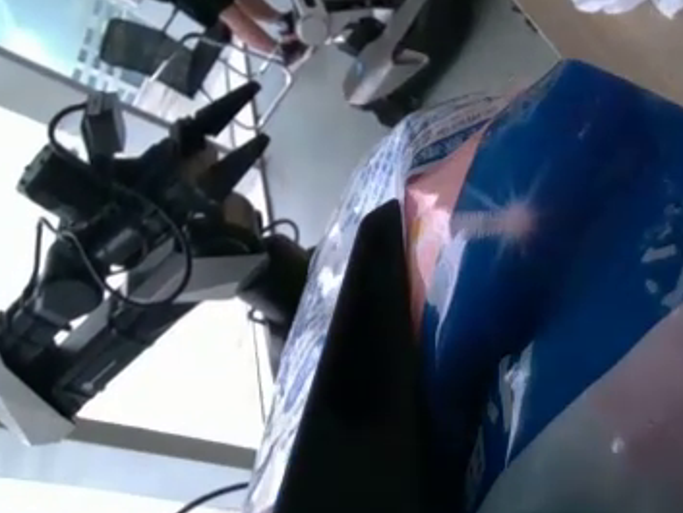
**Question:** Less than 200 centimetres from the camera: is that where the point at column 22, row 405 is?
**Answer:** yes

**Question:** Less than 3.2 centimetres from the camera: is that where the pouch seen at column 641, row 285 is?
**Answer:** no

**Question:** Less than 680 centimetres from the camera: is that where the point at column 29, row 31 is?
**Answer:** yes

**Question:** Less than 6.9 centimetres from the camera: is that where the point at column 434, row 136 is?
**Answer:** no

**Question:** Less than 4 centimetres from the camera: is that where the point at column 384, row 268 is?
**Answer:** no

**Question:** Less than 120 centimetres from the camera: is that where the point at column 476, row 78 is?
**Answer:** no

